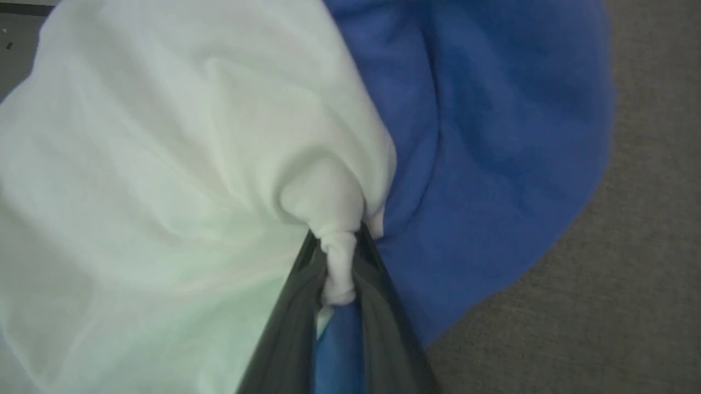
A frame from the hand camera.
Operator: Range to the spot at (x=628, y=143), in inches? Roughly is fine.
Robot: 5 in
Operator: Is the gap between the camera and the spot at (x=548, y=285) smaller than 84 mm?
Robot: no
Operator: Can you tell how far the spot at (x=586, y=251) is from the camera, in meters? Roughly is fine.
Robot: 0.11 m
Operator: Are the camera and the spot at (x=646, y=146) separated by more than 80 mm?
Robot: yes
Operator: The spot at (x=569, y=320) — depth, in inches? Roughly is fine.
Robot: 4 in
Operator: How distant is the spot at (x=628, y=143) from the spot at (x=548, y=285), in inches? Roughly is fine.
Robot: 3 in
